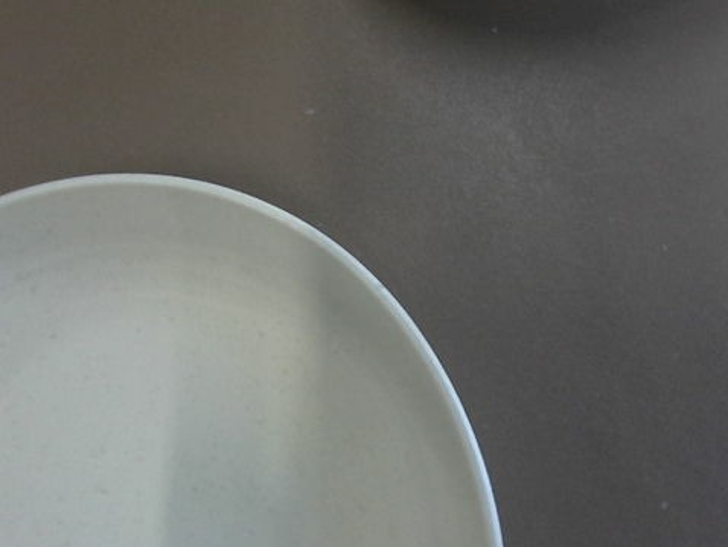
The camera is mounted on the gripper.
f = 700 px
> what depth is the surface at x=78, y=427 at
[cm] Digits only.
19.7
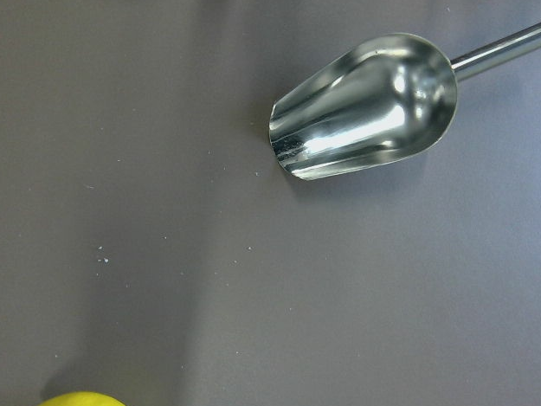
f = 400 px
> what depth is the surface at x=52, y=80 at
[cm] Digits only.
33.1
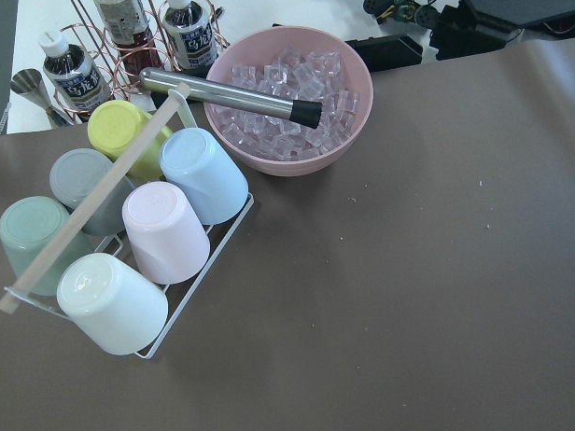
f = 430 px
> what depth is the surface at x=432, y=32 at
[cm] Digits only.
72.3
